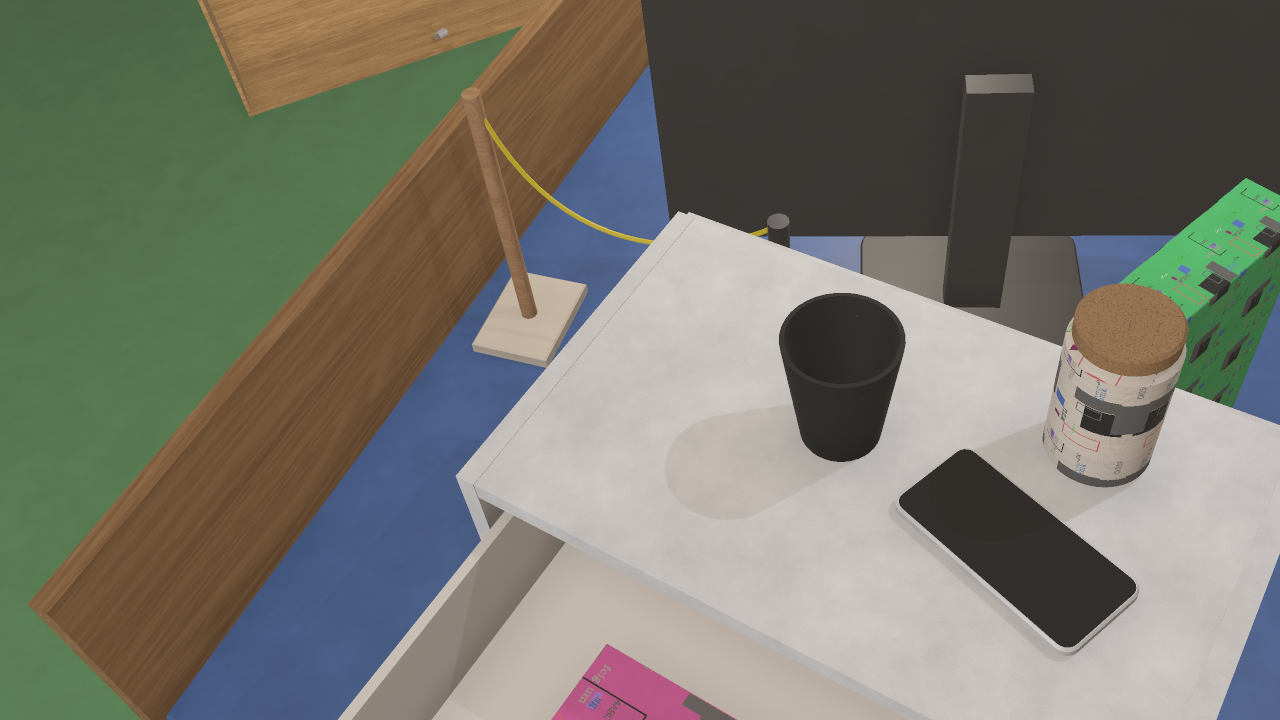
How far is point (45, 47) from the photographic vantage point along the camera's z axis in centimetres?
288.9

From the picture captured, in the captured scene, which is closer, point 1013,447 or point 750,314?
point 1013,447

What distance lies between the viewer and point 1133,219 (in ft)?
3.880

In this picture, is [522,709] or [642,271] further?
[642,271]

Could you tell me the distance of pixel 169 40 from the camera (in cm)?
285.0

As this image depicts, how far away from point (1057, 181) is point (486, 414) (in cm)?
59.1

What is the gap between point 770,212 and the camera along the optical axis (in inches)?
48.30

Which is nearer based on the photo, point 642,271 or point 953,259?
point 642,271

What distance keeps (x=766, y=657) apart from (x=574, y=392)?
23.3cm

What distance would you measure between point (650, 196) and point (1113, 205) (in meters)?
0.507

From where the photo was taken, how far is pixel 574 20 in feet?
4.548

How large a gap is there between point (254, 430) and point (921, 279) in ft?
2.212

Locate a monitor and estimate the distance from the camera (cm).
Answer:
(966, 130), 109.0 cm

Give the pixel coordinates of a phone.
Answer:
[1017, 551]

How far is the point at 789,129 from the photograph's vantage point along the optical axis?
1.144 meters

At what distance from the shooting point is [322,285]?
1111 mm

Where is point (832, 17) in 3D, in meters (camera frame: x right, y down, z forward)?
(0.161, -0.286, 1.047)

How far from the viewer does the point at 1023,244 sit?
130.8 cm

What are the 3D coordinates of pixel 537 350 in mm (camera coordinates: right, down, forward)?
(-105, -10, 1283)
